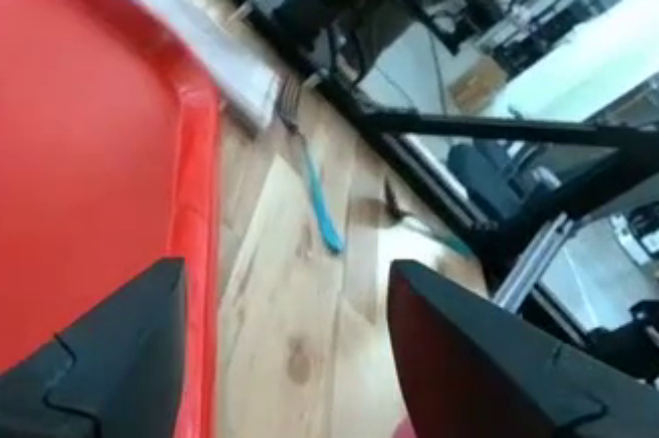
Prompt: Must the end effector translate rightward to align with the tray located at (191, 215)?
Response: No.

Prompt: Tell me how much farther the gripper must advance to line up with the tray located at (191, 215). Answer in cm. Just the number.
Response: 26.6

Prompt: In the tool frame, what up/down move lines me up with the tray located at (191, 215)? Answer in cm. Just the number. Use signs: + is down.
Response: 9.9

